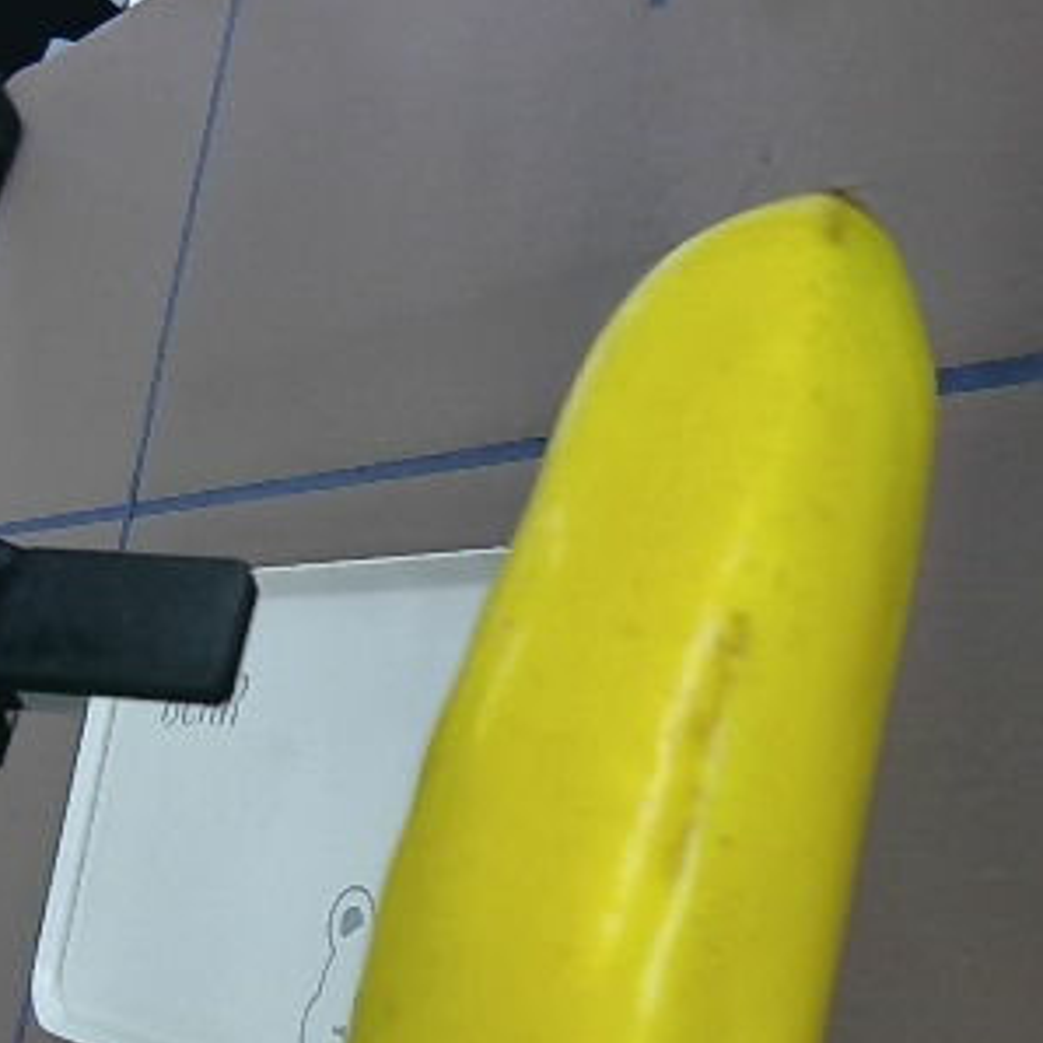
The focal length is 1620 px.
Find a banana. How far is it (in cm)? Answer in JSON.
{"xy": [586, 1037], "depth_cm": 12.7}
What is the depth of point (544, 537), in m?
0.15
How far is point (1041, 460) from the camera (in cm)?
53.0
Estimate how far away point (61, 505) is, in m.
1.09
